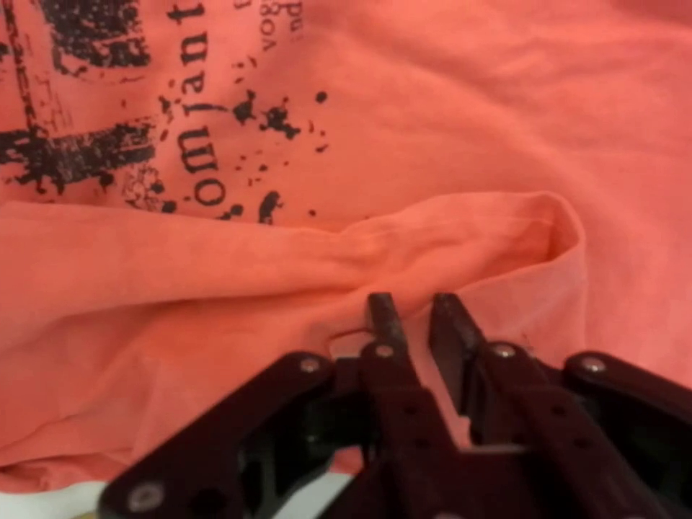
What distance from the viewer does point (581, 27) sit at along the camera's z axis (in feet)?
0.53

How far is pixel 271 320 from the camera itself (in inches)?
6.92

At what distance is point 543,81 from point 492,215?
4.3cm

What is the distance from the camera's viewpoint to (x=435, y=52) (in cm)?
16.4

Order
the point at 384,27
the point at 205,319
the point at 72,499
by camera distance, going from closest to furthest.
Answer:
the point at 384,27 < the point at 205,319 < the point at 72,499

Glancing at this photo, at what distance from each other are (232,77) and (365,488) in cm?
12.8

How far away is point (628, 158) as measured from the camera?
0.17 meters

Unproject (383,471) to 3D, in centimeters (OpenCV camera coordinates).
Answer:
(0.6, 3.4, 8.6)

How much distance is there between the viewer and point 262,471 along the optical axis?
0.10 m

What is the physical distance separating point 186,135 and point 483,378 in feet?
0.39

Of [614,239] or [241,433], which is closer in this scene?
[241,433]

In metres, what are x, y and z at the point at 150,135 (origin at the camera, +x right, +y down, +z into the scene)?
(-0.066, -0.042, 0.173)

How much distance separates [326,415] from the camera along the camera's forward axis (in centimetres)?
11.9

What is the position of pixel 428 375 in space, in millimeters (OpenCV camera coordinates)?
(28, 40, 181)

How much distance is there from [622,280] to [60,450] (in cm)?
22.2

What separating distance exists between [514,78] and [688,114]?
54 millimetres

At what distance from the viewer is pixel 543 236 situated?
0.18 m

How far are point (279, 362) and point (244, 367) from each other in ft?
0.19

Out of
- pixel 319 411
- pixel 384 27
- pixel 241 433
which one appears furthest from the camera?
pixel 384 27

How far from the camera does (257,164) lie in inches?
6.98

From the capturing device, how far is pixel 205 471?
0.287 ft

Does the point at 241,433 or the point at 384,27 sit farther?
the point at 384,27

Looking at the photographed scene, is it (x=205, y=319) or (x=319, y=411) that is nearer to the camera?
(x=319, y=411)
